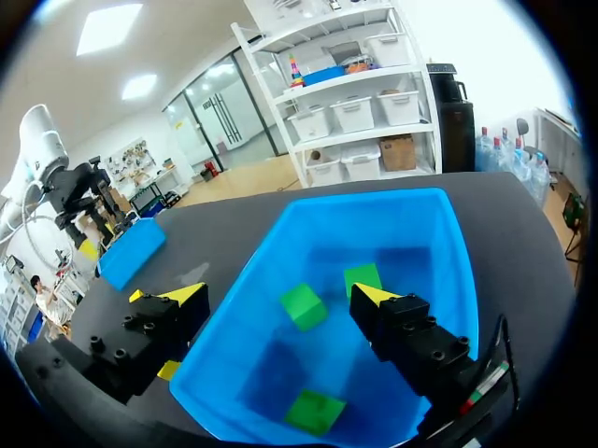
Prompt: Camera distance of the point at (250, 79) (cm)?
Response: About 268.7 centimetres.

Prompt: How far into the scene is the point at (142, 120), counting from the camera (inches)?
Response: About 124.8 inches.

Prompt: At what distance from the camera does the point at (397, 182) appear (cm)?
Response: About 30.5 centimetres.

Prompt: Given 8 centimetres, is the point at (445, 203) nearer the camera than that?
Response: No.

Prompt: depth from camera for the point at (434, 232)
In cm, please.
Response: About 16.3 centimetres.

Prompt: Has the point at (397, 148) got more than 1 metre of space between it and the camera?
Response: Yes.

